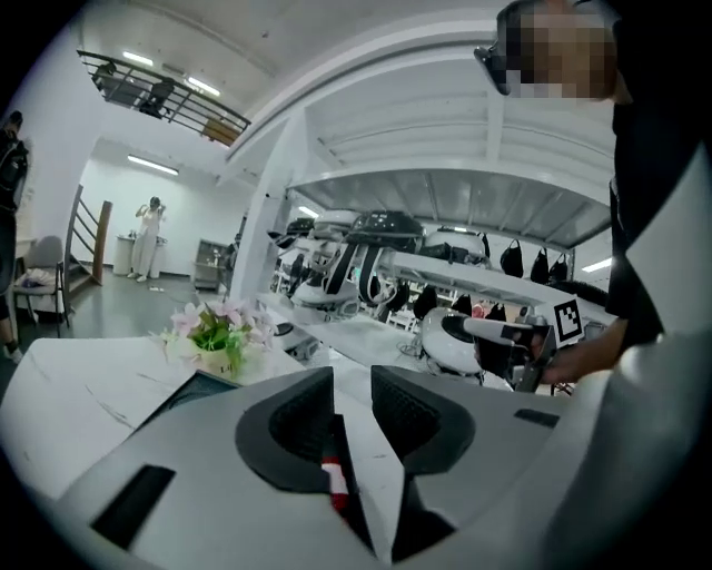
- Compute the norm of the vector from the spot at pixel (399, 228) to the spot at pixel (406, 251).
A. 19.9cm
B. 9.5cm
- B
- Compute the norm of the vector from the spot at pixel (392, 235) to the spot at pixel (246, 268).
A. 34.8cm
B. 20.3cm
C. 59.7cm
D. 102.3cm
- D
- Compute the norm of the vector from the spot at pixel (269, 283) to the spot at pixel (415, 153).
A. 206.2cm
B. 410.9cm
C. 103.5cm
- A
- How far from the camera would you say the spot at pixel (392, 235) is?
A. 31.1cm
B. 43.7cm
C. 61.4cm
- C
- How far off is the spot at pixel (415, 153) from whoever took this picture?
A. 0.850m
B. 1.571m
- B
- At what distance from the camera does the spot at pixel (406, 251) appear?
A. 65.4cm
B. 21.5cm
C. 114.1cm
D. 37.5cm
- A
